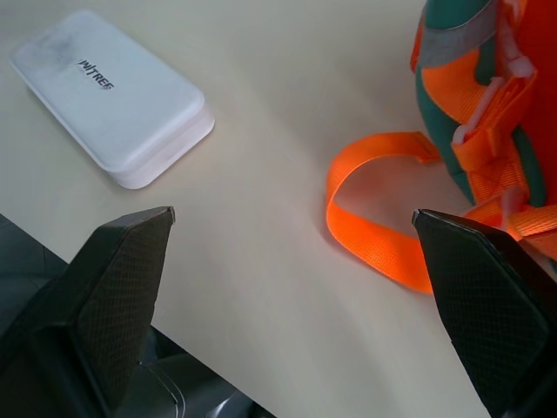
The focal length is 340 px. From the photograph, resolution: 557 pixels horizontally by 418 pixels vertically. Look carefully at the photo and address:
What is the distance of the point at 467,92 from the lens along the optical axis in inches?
5.45

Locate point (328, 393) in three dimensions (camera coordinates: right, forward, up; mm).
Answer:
(25, 154, -83)

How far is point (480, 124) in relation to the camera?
136mm

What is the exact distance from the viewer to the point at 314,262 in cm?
17.9

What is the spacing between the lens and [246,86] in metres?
0.237

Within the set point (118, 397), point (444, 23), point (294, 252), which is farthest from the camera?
point (294, 252)

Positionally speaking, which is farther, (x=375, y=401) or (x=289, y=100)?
(x=289, y=100)

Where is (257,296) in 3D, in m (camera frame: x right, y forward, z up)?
(-0.009, 0.176, -0.045)

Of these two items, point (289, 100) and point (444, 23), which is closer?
point (444, 23)

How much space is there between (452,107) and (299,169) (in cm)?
8.7

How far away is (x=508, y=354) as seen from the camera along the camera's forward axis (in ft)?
0.201

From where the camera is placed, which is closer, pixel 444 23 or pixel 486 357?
pixel 486 357

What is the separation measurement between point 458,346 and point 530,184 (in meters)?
0.095

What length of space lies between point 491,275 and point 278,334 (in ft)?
0.395

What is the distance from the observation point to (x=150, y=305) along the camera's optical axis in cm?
8.1

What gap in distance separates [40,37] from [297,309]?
264 mm

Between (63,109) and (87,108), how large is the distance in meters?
0.017

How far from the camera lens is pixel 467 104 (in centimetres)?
13.9

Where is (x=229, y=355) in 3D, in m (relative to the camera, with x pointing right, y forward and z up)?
(-0.022, 0.165, -0.071)

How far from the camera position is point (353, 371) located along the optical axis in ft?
0.511

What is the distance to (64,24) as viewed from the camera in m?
0.250

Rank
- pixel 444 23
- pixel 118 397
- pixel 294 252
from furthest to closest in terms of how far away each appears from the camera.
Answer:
1. pixel 294 252
2. pixel 444 23
3. pixel 118 397

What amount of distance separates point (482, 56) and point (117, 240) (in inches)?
5.75
